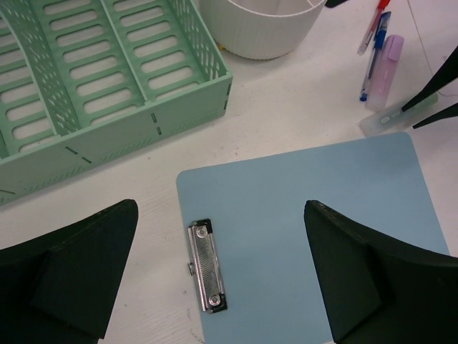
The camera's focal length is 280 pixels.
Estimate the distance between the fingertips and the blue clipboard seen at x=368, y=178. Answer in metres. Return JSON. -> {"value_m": 0.266}
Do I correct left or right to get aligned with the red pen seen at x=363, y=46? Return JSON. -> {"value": "right"}
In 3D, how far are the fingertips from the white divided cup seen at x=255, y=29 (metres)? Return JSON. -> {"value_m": 0.224}
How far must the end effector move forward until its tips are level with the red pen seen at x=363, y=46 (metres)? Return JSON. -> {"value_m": 0.298}
